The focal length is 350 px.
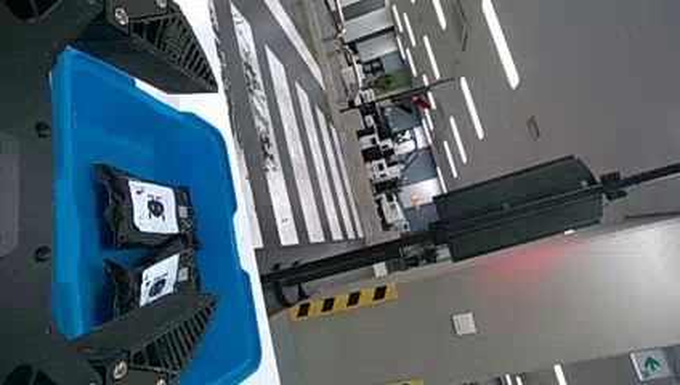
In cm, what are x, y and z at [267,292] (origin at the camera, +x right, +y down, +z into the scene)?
(-52.2, 67.8, 231.3)

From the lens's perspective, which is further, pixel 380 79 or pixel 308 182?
pixel 380 79

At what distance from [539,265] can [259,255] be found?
182.3 cm

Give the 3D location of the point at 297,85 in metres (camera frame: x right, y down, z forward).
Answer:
(-0.664, -1.456, 4.818)

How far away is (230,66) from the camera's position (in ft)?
9.001

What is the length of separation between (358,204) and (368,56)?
3.658 meters

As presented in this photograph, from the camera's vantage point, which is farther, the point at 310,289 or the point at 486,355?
the point at 310,289

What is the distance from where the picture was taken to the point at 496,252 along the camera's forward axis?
95.52 inches

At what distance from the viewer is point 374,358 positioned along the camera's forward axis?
2358 mm

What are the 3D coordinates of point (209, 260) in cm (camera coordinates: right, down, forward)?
(-17.8, 9.1, 45.4)

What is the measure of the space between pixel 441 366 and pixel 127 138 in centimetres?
237.8

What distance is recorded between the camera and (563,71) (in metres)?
3.239

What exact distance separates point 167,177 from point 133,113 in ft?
0.356

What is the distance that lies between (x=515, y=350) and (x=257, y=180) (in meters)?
2.104

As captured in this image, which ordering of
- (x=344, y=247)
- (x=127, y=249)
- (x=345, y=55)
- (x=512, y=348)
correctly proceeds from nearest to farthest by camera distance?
(x=127, y=249) < (x=512, y=348) < (x=344, y=247) < (x=345, y=55)

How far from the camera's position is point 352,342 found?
2.407 meters

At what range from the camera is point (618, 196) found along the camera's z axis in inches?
59.09

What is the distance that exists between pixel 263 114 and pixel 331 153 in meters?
2.680

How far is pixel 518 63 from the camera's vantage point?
13.416 feet

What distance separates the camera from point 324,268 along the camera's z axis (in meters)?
1.754

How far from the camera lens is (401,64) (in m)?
8.177

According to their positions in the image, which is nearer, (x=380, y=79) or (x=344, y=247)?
(x=344, y=247)

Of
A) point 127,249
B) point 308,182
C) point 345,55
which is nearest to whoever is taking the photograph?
point 127,249
